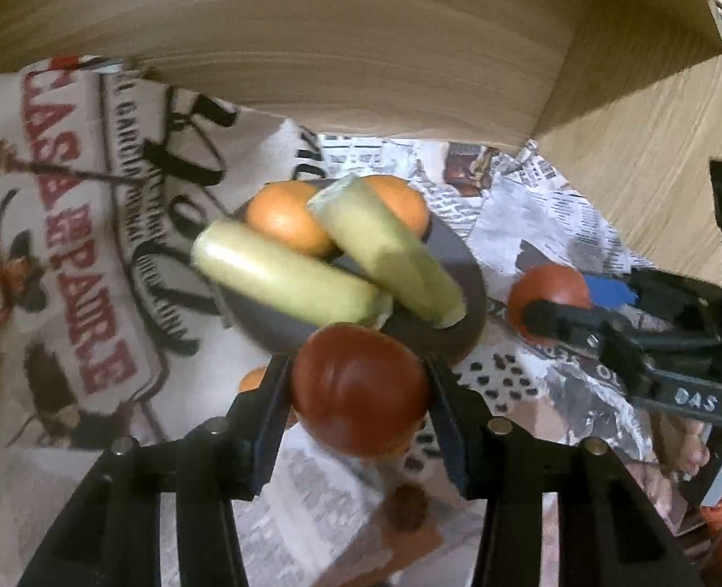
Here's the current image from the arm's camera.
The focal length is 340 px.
- I need to know: is pixel (x=526, y=225) nearer the camera than pixel (x=255, y=513) is? Write 1 for yes and 0 for no.
- 0
- What's the length of the vector from pixel (x=255, y=513) to pixel (x=285, y=27)?
- 0.352 metres
- How far away does pixel (x=300, y=469) sit from the point where this was shot?
- 0.152 metres
- Work out how far pixel (x=102, y=354) is from the camera's viewpoint.
- 0.156 metres
- How far away from the viewer does pixel (x=330, y=153) sit?
- 0.334 metres
